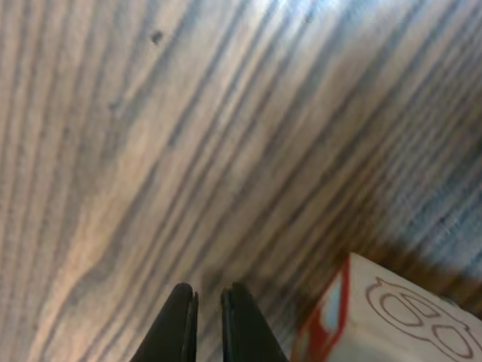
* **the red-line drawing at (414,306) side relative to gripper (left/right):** right
